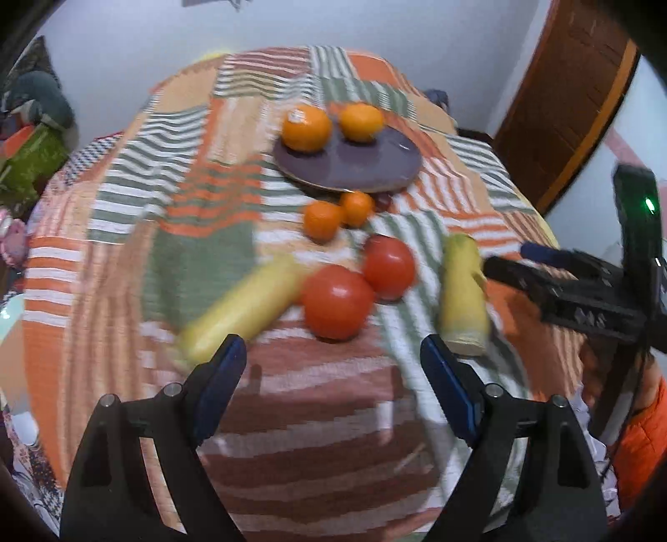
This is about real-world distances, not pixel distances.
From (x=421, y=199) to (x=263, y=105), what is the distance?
1.028ft

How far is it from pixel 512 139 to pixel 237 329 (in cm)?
233.4

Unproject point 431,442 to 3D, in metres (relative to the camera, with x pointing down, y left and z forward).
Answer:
(0.110, -0.062, 0.127)

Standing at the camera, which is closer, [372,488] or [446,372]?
[446,372]

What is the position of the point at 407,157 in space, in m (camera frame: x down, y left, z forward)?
(-0.147, -0.096, 0.306)

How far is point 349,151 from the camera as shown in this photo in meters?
0.315

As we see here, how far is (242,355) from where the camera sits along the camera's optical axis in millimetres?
102

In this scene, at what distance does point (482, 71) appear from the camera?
1.196 metres

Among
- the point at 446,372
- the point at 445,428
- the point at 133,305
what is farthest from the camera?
the point at 133,305

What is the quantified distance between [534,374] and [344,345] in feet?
0.611

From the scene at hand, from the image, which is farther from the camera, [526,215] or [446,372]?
[526,215]

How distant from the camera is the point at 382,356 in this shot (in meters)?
0.168

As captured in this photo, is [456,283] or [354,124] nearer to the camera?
[456,283]

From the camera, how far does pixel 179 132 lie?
316 millimetres

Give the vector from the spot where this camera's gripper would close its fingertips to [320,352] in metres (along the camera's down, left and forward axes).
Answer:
(0.022, 0.009, 0.037)

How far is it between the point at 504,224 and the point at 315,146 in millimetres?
265

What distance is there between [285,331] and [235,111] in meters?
0.367

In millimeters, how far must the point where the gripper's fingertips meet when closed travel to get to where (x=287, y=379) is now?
54

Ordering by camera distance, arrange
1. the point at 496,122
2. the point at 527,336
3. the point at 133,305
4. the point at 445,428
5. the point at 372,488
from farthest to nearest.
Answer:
the point at 496,122, the point at 527,336, the point at 133,305, the point at 445,428, the point at 372,488

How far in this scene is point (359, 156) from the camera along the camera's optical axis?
31.0cm

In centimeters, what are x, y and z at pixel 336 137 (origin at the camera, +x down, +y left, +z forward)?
(-18.7, -0.2, 33.1)

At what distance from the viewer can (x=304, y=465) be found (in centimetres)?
12.1

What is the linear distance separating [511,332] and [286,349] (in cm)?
19.5

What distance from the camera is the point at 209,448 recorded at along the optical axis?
0.119 metres

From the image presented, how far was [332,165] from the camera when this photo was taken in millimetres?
293

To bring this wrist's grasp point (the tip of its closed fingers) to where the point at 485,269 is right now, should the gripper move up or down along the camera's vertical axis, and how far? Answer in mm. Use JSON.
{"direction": "up", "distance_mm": 35}

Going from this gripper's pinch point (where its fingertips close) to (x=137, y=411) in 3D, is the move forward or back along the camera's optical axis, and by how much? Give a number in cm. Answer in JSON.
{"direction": "back", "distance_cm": 7.7}
